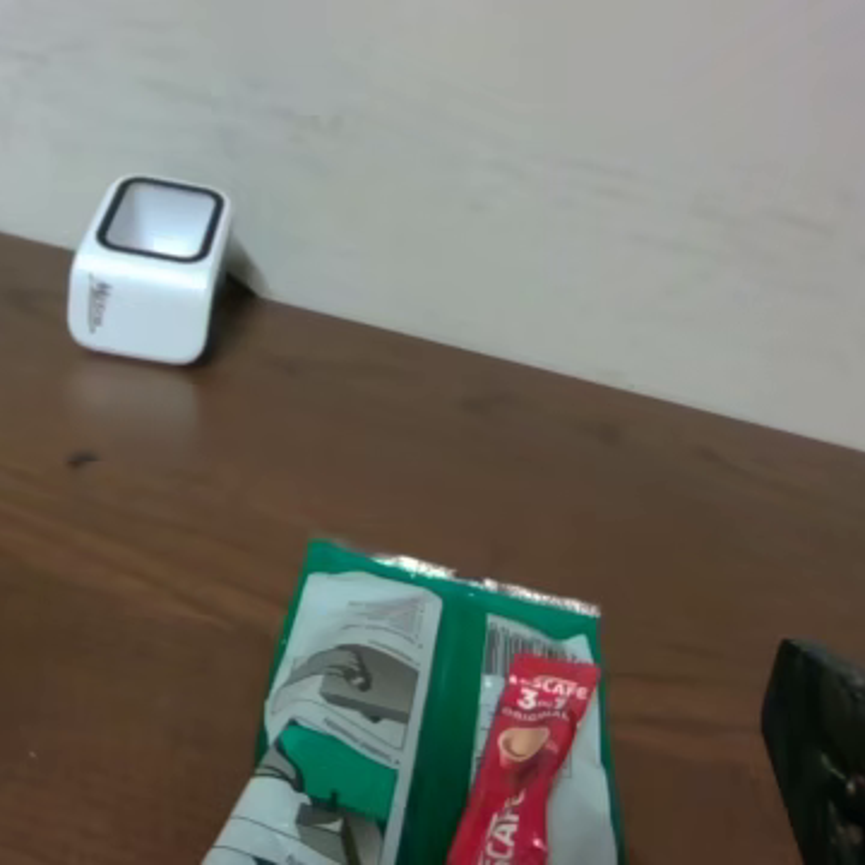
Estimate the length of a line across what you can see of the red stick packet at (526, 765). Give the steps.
Real size ≈ 2.5 cm
Endpoints: (483, 753), (557, 775)
Size in the image = √((557 - 483)² + (775 - 753)²) = 77 px
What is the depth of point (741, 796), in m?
0.301
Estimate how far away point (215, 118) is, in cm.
57.4
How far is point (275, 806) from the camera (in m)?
0.223
